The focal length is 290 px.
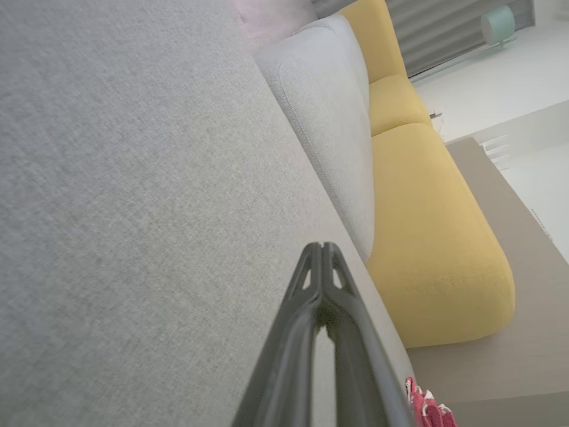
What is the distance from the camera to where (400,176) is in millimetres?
1138

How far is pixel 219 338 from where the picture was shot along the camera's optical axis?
184mm

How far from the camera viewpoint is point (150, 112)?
191 millimetres

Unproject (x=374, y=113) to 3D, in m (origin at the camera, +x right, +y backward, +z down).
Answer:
(0.582, -1.842, -0.649)

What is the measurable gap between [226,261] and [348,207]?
1.678 ft

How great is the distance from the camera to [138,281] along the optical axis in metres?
0.154

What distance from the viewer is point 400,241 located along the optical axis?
2.775ft

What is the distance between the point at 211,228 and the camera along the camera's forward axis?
0.670 ft

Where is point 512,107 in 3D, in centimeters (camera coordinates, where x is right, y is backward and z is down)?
(147.2, -170.7, -69.8)

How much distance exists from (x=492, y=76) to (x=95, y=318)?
3010mm

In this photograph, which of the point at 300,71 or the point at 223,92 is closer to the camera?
the point at 223,92

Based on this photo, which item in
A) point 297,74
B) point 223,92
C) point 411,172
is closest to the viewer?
point 223,92

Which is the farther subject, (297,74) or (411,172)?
(411,172)

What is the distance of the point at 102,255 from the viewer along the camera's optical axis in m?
0.144

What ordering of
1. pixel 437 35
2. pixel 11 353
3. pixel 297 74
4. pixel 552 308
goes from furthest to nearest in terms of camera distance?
pixel 437 35 > pixel 552 308 > pixel 297 74 > pixel 11 353

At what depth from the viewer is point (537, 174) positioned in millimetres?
1520

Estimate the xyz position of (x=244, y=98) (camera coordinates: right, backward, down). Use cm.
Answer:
(-4.0, -30.7, -11.8)

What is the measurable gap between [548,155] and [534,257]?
114.7cm

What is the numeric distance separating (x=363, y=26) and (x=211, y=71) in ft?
8.905

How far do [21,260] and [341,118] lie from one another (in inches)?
29.16

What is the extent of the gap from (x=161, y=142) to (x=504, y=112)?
86.74 inches

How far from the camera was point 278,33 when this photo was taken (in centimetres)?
178.3

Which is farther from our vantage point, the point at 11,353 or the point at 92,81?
the point at 92,81
